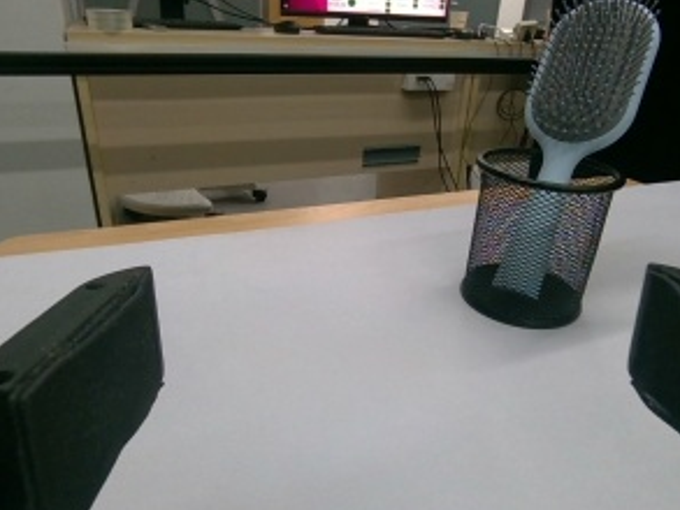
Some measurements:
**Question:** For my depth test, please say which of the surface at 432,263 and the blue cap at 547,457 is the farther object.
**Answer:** No blue cap visible.

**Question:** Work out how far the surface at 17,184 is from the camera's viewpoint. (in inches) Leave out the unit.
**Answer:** 48.3

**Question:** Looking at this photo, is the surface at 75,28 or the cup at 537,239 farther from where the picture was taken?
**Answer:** surface at 75,28

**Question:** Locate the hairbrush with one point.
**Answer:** 586,86

